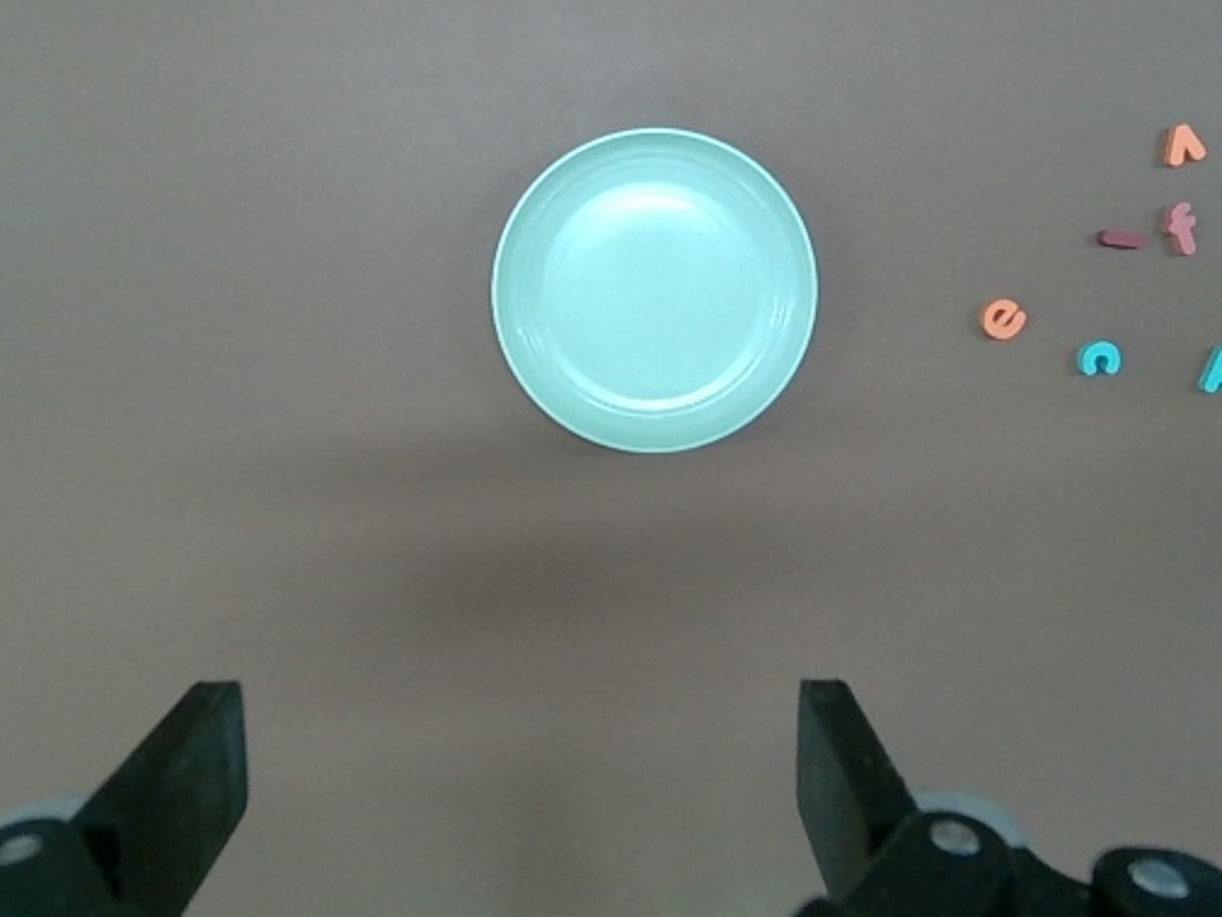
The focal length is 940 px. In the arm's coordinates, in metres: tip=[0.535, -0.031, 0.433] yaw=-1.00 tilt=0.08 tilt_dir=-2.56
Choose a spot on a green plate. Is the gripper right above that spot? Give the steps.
Green plate: at (654, 289)
Spot straight below the gripper: (566, 333)
Gap right in the image ~ 0.055 m
Gap up in the image ~ 0.026 m
Image right, in the arm's axes = (cos(yaw), sin(yaw)) = (cos(-1.00), sin(-1.00)) = (0.540, -0.841)
Image up, in the arm's axes = (-sin(yaw), cos(yaw)) = (0.841, 0.540)
Move = gap right * image right + gap up * image up = 0.055 * (0.540, -0.841) + 0.026 * (0.841, 0.540) = (0.052, -0.032) m
Target = tip + move = (0.535, -0.031) + (0.052, -0.032) = (0.587, -0.063) m
Distance to move = sqrt(0.052**2 + (-0.032)**2) = 0.061 m
Lined up (within 0.02 m)? 0.061 >= 0.02, so no
